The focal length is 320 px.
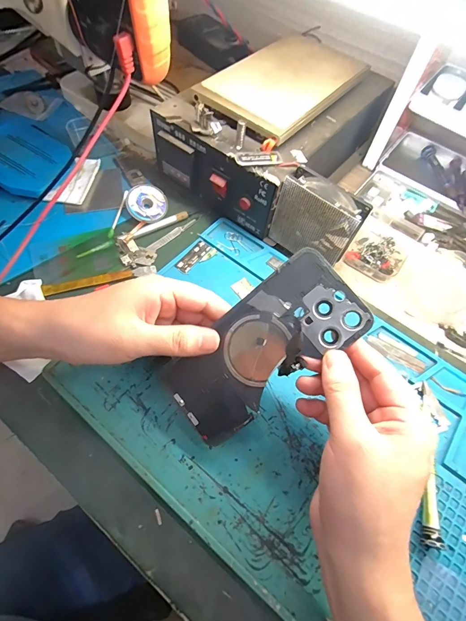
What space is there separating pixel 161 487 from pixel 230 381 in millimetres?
97

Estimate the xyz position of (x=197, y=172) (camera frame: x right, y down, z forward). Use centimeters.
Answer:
(-3.9, -15.2, 35.7)

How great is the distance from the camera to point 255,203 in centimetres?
33.7

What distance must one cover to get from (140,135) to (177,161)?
0.123 metres

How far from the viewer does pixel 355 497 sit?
0.172 m

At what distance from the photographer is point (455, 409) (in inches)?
11.42

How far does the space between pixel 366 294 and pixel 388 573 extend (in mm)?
253

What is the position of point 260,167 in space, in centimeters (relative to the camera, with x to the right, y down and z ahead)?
(2.5, -13.5, 30.5)

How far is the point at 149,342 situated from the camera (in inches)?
8.71

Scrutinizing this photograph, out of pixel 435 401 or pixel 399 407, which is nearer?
pixel 399 407

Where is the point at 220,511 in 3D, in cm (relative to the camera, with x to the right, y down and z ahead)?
(-0.9, 15.1, 24.3)

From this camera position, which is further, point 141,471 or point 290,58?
point 290,58

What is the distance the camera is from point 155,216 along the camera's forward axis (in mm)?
377

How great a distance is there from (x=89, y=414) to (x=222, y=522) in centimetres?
13.5

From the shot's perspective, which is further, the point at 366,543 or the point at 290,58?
the point at 290,58

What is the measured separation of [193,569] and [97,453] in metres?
0.109

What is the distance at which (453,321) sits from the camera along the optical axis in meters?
0.340

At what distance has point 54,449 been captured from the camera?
25.8 centimetres

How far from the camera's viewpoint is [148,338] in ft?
0.723

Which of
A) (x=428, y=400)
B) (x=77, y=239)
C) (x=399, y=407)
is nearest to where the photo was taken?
(x=399, y=407)

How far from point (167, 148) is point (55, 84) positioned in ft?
0.941

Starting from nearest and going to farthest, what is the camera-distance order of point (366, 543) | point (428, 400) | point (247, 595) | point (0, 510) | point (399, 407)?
point (366, 543), point (399, 407), point (247, 595), point (428, 400), point (0, 510)

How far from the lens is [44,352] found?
23.1 centimetres
